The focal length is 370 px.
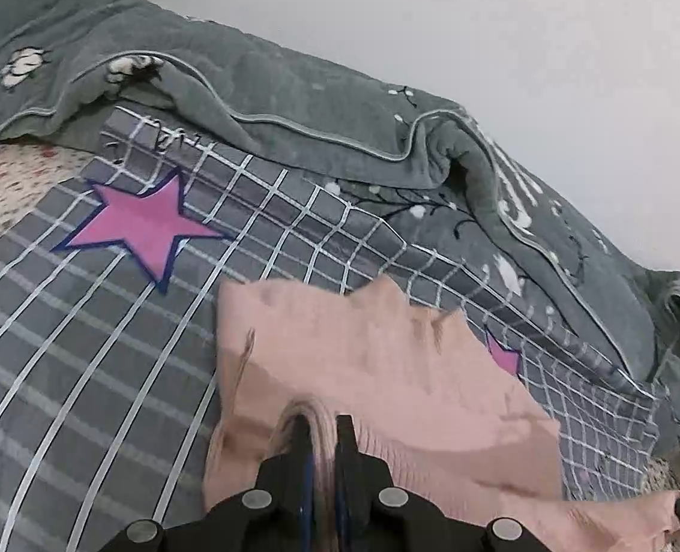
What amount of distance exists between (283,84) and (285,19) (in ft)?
1.330

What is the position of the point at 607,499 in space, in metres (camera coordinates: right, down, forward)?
(0.395, 0.297, 0.354)

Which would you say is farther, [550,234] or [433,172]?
[550,234]

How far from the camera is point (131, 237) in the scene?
30.4 cm

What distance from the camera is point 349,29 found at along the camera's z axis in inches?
26.57

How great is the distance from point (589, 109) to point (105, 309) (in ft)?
3.110

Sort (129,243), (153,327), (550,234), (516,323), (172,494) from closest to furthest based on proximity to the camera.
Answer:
(172,494) → (153,327) → (129,243) → (516,323) → (550,234)

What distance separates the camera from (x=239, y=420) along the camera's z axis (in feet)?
0.734

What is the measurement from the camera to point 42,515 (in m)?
0.123

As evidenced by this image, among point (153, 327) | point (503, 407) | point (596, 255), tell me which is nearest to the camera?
point (153, 327)

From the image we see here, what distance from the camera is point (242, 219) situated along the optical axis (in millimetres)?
410

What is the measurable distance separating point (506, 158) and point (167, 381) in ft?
2.021

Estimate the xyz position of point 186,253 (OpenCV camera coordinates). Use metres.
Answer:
(-0.141, -0.024, 0.323)

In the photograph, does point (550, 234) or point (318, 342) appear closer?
point (318, 342)

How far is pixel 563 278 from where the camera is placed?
0.500m

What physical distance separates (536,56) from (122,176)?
0.809 meters

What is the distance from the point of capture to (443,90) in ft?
2.348

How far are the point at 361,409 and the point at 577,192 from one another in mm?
802

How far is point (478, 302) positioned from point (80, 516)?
493 mm

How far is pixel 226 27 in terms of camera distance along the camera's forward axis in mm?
498

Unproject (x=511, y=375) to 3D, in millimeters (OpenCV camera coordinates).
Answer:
(214, 116, 413)

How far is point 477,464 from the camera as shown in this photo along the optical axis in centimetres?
28.8

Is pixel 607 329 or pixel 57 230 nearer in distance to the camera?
pixel 57 230
